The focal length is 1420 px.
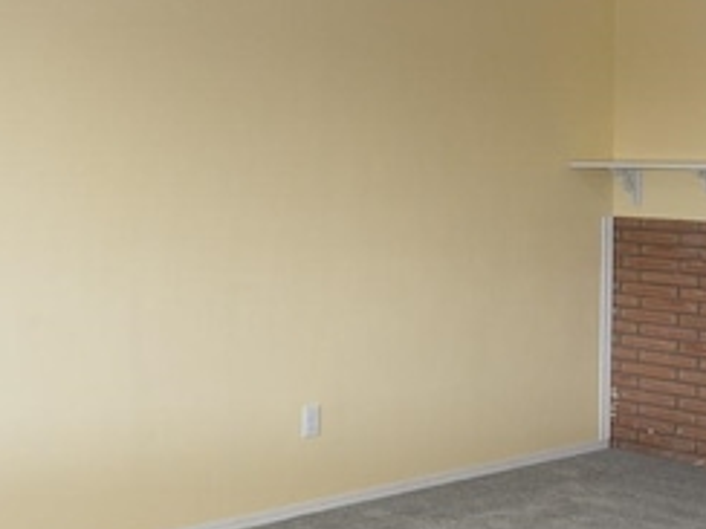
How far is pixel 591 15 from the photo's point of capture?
5.93m

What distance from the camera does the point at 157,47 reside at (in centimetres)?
457

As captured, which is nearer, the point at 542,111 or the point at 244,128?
the point at 244,128

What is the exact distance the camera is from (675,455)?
5.88 m

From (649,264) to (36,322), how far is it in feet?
8.97

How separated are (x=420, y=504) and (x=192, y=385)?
3.31 ft

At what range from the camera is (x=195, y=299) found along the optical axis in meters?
4.73

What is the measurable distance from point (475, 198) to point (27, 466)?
2.10 metres

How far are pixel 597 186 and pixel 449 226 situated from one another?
87 centimetres

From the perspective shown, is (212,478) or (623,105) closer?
(212,478)

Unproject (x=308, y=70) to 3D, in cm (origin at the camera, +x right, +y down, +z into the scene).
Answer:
(-16, -68, 498)

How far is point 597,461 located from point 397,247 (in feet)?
4.35

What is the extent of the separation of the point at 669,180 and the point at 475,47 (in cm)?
104

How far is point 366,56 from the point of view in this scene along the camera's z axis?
515 cm

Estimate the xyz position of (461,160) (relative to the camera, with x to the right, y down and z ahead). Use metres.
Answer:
(0.42, -0.40, 5.49)

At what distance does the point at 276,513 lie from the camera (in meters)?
4.99

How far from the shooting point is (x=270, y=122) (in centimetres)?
489

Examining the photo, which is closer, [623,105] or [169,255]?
[169,255]

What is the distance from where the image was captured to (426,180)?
5379 millimetres

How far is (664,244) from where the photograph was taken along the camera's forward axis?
589 centimetres

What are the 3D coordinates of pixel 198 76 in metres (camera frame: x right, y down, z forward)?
(-0.51, -0.62, 4.68)
